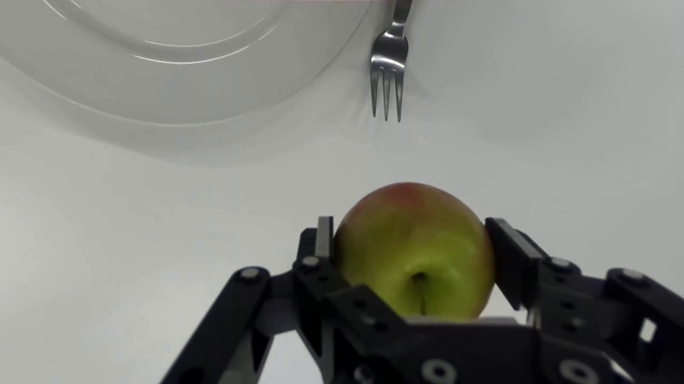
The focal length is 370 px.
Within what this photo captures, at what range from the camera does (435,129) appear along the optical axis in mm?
272

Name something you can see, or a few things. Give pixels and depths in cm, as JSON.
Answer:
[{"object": "fork", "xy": [389, 52], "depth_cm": 24.6}, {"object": "apple", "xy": [413, 242], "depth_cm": 13.6}]

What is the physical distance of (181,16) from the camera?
22.4cm

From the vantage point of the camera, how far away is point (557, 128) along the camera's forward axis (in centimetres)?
28.5

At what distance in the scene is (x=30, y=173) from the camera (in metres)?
0.245

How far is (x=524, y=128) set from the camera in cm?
28.1

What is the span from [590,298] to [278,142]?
0.206m

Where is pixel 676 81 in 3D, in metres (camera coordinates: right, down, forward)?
(0.265, -0.086, 0.286)

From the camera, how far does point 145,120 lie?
0.234 meters

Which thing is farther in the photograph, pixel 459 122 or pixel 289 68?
pixel 459 122

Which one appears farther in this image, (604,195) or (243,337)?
(604,195)

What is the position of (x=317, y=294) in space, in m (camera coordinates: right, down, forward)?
(-0.005, 0.029, 0.103)

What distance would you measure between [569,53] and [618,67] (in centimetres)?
4.3

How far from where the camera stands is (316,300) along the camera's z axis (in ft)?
0.334

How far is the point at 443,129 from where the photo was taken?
0.273m

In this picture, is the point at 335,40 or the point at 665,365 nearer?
the point at 665,365

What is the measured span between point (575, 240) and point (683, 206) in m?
0.103

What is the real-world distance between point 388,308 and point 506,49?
241 millimetres
